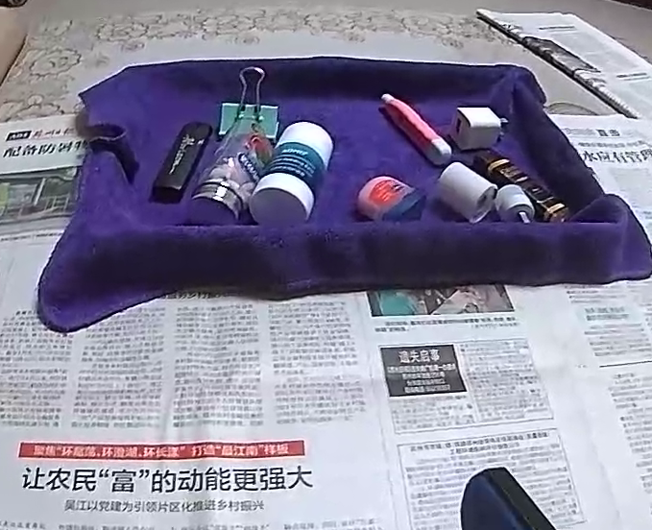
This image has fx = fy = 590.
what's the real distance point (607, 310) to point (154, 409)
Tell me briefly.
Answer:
The distance is about 27.4 centimeters.
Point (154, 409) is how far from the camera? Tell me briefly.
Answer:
Roughly 26.3 centimeters from the viewpoint.
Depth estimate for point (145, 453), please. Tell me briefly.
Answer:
Its depth is about 24.7 centimeters.
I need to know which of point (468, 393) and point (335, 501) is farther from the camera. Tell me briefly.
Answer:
Point (468, 393).
